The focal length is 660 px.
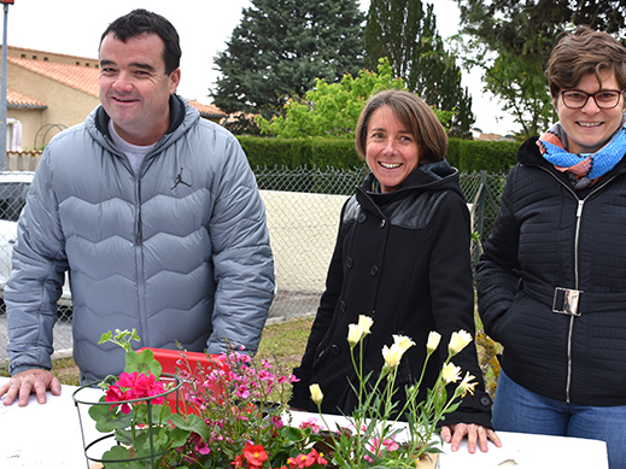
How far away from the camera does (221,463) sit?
4.10 ft

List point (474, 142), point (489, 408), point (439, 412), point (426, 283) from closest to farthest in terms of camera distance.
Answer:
point (439, 412)
point (489, 408)
point (426, 283)
point (474, 142)

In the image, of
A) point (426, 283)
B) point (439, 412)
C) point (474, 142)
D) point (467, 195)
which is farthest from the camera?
point (474, 142)

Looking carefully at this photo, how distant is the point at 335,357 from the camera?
2040 millimetres

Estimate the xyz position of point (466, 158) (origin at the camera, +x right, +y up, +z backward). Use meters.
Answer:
(2.76, 1.37, -11.75)

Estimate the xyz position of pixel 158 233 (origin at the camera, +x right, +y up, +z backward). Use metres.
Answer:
(-0.48, 0.00, -2.07)

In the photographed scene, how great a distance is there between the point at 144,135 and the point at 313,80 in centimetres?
2683

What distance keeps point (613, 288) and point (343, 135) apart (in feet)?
48.7

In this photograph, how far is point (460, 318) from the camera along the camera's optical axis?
5.84 feet

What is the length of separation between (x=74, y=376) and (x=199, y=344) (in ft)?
11.8

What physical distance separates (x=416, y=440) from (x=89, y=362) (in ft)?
4.41

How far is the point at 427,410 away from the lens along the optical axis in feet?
3.78

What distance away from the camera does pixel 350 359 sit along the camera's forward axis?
6.52 feet

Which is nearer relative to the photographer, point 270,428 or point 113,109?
point 270,428

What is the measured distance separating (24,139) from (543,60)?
25556mm

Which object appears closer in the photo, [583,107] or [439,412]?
[439,412]

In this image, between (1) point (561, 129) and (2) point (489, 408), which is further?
(1) point (561, 129)

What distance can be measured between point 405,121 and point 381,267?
45 centimetres

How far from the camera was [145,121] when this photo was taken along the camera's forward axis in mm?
2029

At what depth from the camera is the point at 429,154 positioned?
2.06 m

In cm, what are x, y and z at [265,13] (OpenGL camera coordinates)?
(-212, 1001, -3010)

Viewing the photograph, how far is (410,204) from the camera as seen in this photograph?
1.95 metres

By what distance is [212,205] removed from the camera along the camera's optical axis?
2.12m
